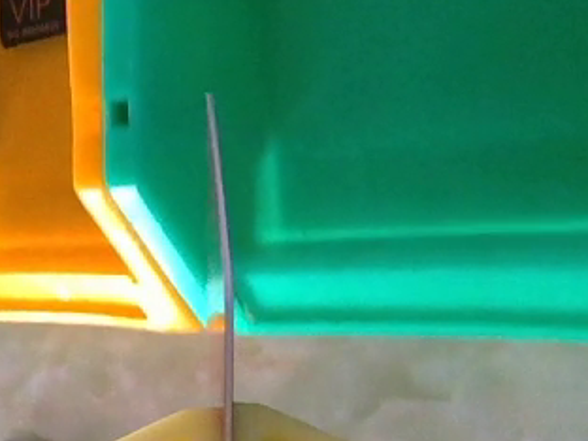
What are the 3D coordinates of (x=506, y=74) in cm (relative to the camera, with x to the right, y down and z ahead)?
(5.8, -4.0, 20.6)

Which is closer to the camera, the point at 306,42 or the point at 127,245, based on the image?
the point at 127,245

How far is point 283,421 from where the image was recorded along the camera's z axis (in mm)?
87

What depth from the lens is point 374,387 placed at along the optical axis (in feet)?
0.74

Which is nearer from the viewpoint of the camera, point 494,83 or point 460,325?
point 460,325

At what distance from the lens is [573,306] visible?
0.17 metres

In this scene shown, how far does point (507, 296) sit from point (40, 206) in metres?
0.17

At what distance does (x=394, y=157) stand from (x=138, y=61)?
87 mm

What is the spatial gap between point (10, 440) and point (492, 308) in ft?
0.64

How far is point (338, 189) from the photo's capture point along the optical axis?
0.23 meters

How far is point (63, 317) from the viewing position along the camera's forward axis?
0.747 feet

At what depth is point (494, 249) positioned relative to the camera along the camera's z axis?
0.17 metres

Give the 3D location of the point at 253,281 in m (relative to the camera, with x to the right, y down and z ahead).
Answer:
(-0.011, 0.015, 0.189)

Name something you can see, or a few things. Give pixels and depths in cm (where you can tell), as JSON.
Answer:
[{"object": "green bin", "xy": [434, 268], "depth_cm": 17.3}, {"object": "thin credit card", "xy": [228, 362]}]

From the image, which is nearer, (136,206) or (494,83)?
(136,206)

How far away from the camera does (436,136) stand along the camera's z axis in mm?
214

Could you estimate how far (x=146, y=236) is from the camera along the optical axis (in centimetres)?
17.8

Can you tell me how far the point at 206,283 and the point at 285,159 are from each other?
0.186ft
